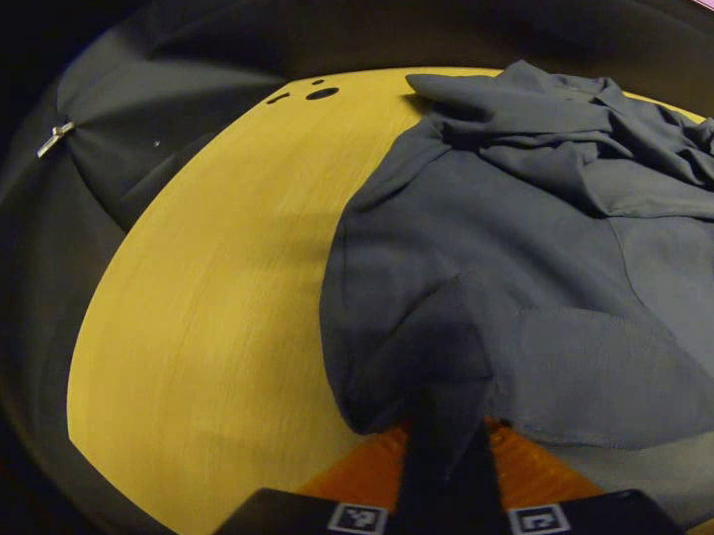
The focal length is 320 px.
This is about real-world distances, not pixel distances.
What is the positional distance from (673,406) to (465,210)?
0.629ft

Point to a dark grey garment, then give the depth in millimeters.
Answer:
(551, 253), 162 millimeters

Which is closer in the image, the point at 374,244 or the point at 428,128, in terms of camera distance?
the point at 374,244

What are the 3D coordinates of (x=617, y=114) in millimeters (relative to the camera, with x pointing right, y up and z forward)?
(211, 167, 176)

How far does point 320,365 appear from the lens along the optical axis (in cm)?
16.7

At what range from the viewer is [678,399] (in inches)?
3.14

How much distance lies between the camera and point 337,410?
0.485 feet

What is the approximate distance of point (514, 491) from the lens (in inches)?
2.37

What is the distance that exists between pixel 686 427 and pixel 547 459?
0.308ft

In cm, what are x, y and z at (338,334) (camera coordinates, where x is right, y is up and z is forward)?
(-1.1, -4.1, 17.0)

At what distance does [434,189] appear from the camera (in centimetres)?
22.9

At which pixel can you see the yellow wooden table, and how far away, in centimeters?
(215, 322), 20.9 centimeters

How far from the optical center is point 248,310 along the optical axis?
20.7cm

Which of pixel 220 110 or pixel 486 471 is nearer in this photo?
pixel 486 471

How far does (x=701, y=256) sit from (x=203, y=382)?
366mm

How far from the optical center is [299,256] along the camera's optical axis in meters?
0.225

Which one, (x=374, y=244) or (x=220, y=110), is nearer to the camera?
(x=374, y=244)

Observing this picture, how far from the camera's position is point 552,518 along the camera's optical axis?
3.9cm

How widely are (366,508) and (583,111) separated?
1.060ft
